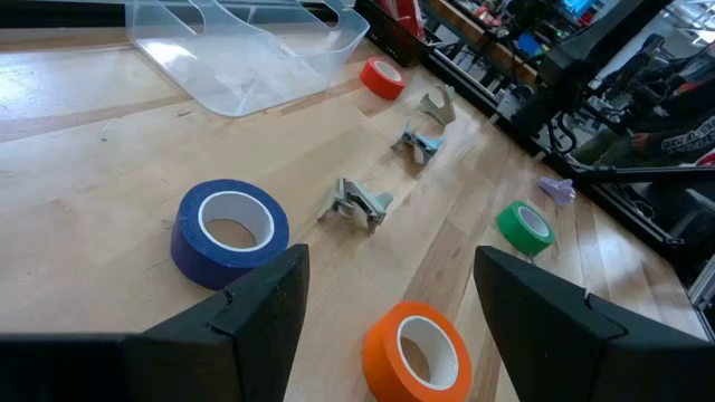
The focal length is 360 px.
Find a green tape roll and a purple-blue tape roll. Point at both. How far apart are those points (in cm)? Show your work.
Green tape roll: pixel (525, 228), depth ≈ 39.1 cm
Purple-blue tape roll: pixel (225, 199), depth ≈ 21.6 cm
Gap in the image plane ≈ 26.2 cm
Depth gap = 39.1 − 21.6 = 17.5 cm
Distance = √(gap in the image plane² + depth gap²) = √(26.2² + 17.5²) = 31.5 cm
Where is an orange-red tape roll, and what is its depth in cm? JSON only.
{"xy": [413, 322], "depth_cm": 22.8}
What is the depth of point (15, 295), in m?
0.151
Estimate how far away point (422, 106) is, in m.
0.544
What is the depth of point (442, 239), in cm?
34.1
